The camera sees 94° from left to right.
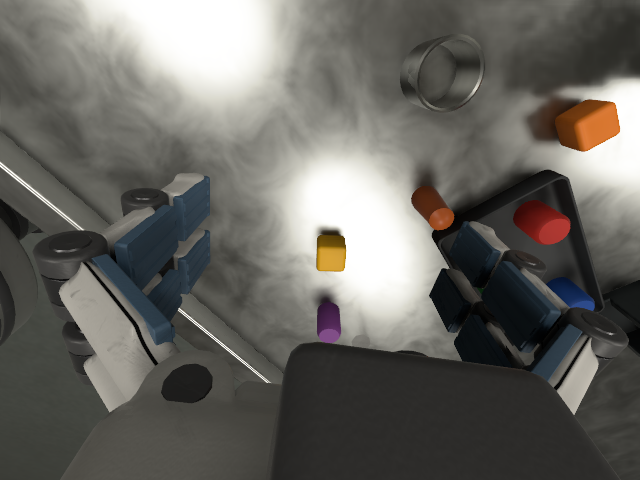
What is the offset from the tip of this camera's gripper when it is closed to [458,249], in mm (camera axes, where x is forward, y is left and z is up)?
(-6, -61, -4)

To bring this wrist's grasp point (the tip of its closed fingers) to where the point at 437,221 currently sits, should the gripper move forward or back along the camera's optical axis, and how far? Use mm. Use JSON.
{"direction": "forward", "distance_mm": 134}

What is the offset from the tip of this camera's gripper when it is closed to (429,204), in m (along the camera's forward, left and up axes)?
(0.147, -0.104, 0.037)

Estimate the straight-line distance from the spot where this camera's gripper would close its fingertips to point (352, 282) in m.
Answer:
0.26

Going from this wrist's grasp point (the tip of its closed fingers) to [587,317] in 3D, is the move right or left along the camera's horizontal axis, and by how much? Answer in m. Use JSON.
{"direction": "right", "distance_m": 0.073}

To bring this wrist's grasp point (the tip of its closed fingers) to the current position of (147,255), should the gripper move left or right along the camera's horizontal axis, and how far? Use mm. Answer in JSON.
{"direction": "left", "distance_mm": 58}

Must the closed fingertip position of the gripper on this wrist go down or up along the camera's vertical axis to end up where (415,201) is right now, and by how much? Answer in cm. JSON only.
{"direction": "up", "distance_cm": 4.3}

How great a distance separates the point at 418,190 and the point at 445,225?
5.8cm

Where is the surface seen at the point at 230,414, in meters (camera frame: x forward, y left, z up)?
(0.045, 0.014, -0.027)

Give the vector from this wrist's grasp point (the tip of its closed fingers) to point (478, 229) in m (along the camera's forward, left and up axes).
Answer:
(-0.016, -0.066, 0.006)

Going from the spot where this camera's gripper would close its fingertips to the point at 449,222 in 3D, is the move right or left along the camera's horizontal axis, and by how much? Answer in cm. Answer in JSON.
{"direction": "right", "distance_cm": 11.9}

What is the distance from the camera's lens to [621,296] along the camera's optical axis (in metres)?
0.39

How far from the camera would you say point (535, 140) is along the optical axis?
0.997 feet

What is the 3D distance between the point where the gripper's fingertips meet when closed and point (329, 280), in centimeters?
25.0

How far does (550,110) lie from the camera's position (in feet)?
0.95

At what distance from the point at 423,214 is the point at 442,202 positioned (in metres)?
0.02

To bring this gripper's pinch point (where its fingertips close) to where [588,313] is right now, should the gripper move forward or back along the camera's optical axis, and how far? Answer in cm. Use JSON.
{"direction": "back", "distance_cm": 6.1}

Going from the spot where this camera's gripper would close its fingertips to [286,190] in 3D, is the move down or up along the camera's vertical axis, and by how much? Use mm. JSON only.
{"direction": "up", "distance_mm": 56}

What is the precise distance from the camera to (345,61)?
27.0cm

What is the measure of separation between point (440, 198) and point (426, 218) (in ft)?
0.09
